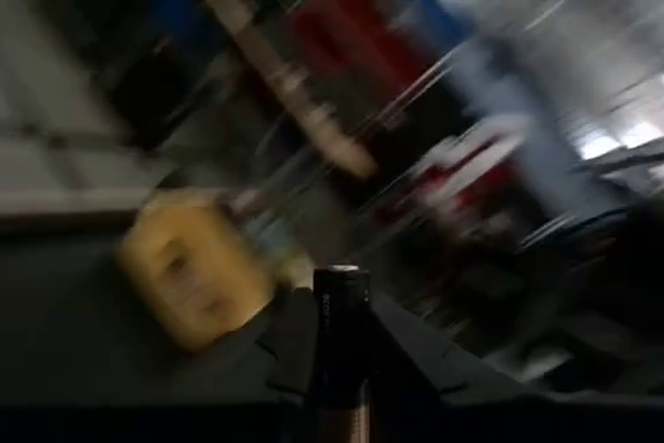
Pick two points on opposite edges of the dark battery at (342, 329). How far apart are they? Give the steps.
Physical size ≈ 3.2 cm
Endpoints: (342, 266), (342, 407)
Size in the image = 407 − 266 = 141 px
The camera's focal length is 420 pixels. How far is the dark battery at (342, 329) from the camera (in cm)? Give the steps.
Depth = focal length × physical size / size in the image = 420 × 3.2 / 141 = 9.5 cm
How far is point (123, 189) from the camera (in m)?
1.946
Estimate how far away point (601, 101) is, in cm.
312.5
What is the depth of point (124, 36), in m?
2.284
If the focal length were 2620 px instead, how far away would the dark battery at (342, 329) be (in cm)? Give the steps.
Depth = focal length × physical size / size in the image = 2620 × 3.2 / 141 = 59.5 cm
